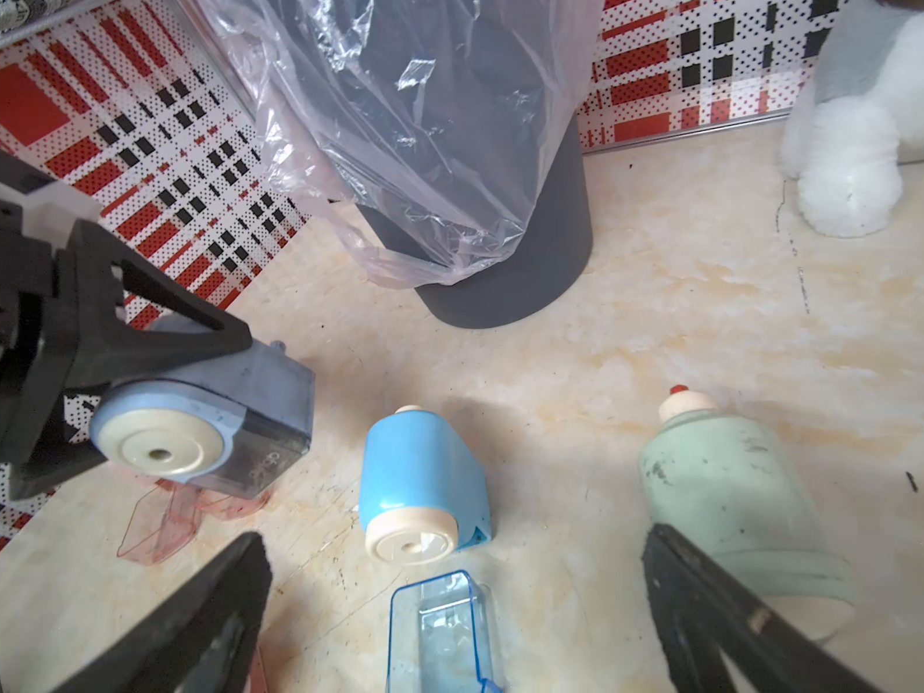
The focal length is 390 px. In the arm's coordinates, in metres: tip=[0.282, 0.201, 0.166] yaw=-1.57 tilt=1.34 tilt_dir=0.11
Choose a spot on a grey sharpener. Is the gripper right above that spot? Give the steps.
Grey sharpener: at (257, 389)
Where the gripper would land: (582, 690)
Error right in the picture ≈ -0.112 m
Error up in the picture ≈ 0.095 m
Picture right, in the arm's axes = (cos(yaw), sin(yaw)) = (cos(-1.57), sin(-1.57)) = (0.001, -1.000)
Picture up, in the arm's axes = (-sin(yaw), cos(yaw)) = (1.000, 0.001)
Move = error right × picture right + error up × picture up = -0.112 × (0.001, -1.000) + 0.095 × (1.000, 0.001) = (0.095, 0.112) m
Target = tip + move = (0.282, 0.201) + (0.095, 0.112) = (0.377, 0.313) m
Length of the move = √(0.095² + 0.112²) = 0.147 m
Lined up (within 0.02 m)? 0.147 ≥ 0.02, so no
